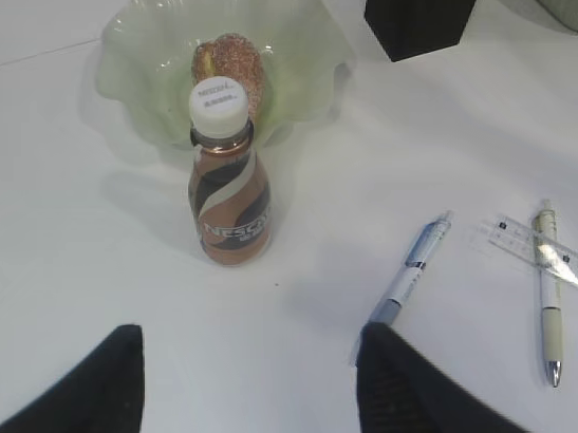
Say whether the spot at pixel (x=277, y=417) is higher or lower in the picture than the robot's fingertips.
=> lower
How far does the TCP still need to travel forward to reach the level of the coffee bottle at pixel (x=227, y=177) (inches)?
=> 7.9
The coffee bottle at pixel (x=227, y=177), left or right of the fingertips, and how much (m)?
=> 0.012 left
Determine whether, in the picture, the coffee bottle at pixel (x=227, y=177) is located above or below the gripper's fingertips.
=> above
